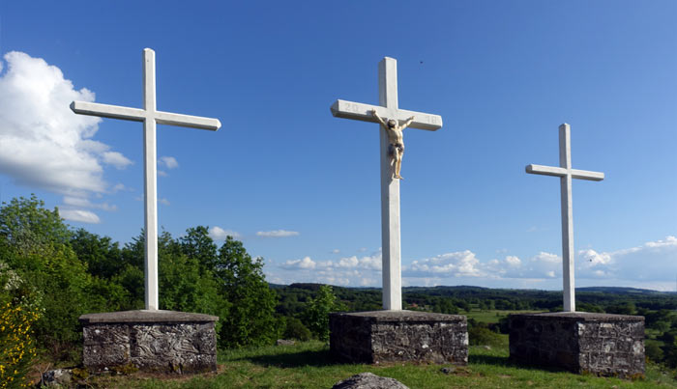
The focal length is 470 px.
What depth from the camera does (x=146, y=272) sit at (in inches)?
300

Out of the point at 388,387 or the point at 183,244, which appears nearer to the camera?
the point at 388,387

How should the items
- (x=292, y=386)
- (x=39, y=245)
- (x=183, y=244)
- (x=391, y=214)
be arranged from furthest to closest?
(x=183, y=244) → (x=39, y=245) → (x=391, y=214) → (x=292, y=386)

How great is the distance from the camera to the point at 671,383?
901cm

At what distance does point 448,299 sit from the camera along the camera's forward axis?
151 feet

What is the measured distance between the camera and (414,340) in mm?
7434

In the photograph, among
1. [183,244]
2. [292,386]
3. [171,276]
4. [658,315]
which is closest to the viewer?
[292,386]

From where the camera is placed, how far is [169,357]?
6.81 m

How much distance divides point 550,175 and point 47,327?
43.0 ft

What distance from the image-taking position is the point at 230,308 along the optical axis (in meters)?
28.4

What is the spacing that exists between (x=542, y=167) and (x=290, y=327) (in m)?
28.3

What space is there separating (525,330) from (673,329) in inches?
1483

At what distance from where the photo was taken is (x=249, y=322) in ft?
92.8

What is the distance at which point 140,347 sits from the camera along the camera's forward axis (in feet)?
22.1

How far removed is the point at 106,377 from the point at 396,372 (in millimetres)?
4008

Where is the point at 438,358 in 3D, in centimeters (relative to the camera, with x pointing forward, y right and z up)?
(754, 160, -263)

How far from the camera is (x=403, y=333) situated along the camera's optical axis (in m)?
7.38

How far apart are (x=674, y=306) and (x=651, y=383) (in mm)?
54228

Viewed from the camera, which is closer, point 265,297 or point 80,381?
point 80,381

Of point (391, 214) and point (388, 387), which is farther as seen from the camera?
point (391, 214)

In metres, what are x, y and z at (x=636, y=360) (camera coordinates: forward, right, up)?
(8.98, 5.69, -3.17)

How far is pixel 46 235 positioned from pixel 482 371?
2997cm

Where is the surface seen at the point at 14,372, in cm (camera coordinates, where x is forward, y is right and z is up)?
(662, -455, -250)
